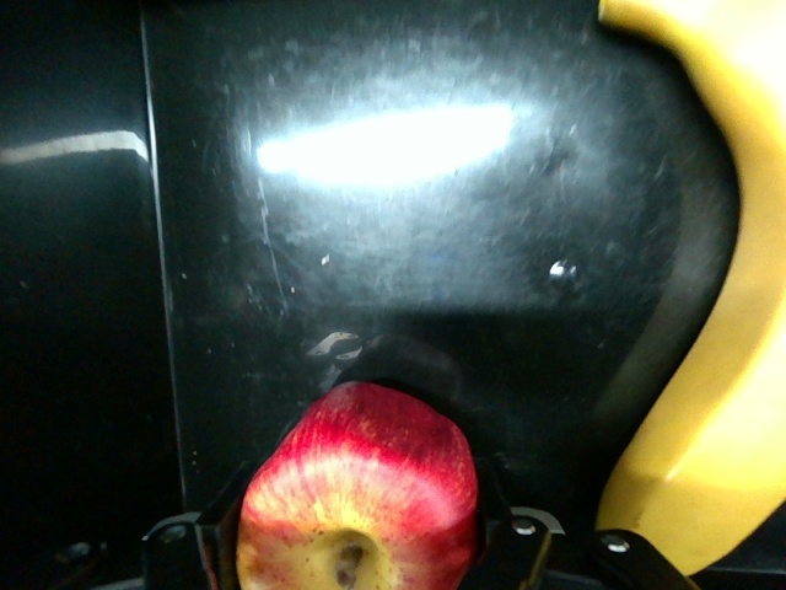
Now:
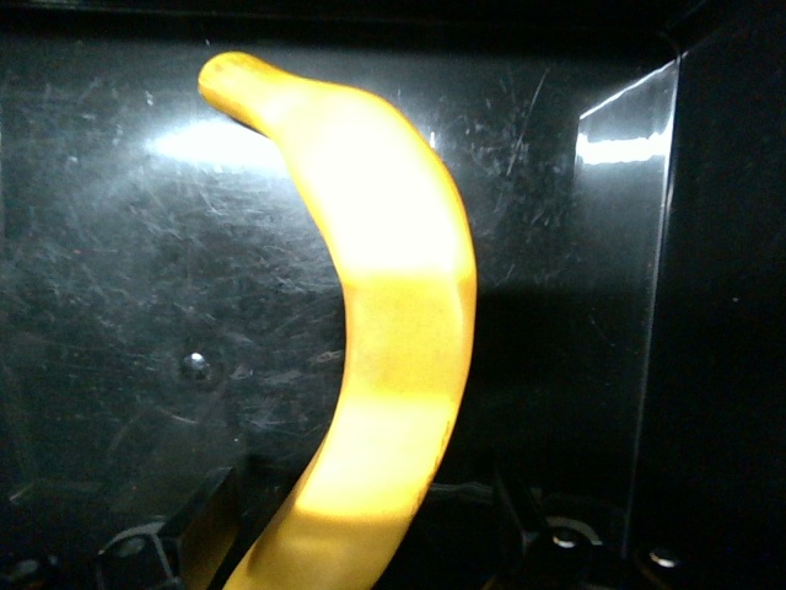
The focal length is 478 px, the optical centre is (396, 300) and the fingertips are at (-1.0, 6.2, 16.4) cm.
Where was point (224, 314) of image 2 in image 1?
[595, 222]
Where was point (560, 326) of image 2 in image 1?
out of view
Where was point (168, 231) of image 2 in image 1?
[549, 144]
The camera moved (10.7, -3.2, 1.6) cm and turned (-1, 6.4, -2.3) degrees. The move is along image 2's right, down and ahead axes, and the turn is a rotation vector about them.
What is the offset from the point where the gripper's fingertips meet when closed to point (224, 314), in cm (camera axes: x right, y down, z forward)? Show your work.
Match in image 1: (595, 222)
Lens distortion: small
With the camera's turn undone = (595, 222) rotated by (1, -6.4, 2.3) degrees = (538, 223)
Parallax in x = 538 - 224 = 314 px
Pixels from centre = 538 - 396 = 142 px
Depth = (focal length * move right - pixels from centre * move ahead) / parallax = (478 * 10.7 - 142 * 1.6) / 314 = (5114.6 - 227.2) / 314 = 4887.4 / 314 = 15.6 cm
Right of the camera = (x - centre x) * depth / focal length = (224 - 396) * 15.6 / 478 = -5.6 cm
Down from the camera = (y - centre y) * depth / focal length = (314 - 300) * 15.6 / 478 = 0.5 cm
Offset = (right, down, depth) - fingertips = (-5.6, 0.5, 15.6) - (-1.0, 6.2, 16.4) = (-4.6, -5.7, -0.8) cm
Would the fingertips close on that exact spot? no
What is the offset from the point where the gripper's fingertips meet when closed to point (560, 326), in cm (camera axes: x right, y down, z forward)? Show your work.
Match in image 1: out of view, so can't triangulate
Estimated depth ≈ 15.3 cm
Right of the camera = (x - centre x) * depth / focal length = (560 - 396) * 15.3 / 478 = 5.2 cm
Down from the camera = (y - centre y) * depth / focal length = (326 - 300) * 15.3 / 478 = 0.8 cm
Offset = (right, down, depth) - fingertips = (5.2, 0.8, 15.3) - (-1.0, 6.2, 16.4) = (6.2, -5.4, -1.1) cm
Would the fingertips close on that exact spot? no
